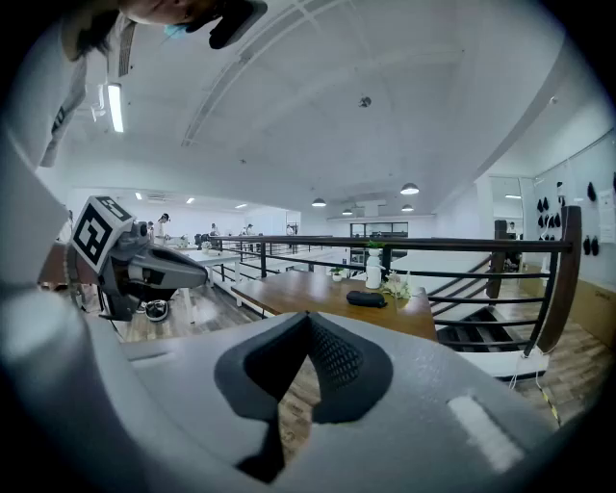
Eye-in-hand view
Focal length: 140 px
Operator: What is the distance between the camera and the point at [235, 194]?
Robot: 12.7 feet
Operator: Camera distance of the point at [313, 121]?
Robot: 8.3 feet
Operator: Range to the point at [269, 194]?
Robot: 14.6 feet
